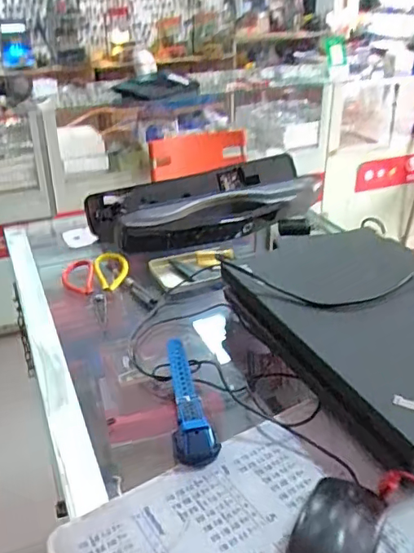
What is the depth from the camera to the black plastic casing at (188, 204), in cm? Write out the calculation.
Opposite edges: (90, 230), (320, 181)
True span across the view ~ 40.7 cm
Span in pixels = sqrt((320 - 90)**2 + (230 - 181)**2) = 235 px
Focal length ~ 540 px
Depth = focal length * true span / span in pixels = 540 * 40.7 / 235 = 93.5 cm
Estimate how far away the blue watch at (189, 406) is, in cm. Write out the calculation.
Opposite edges: (178, 338), (187, 465)
True span across the view ~ 12.5 cm
Span in pixels = sqrt((187 - 178)**2 + (465 - 338)**2) = 127 px
Depth = focal length * true span / span in pixels = 540 * 12.5 / 127 = 53.1 cm
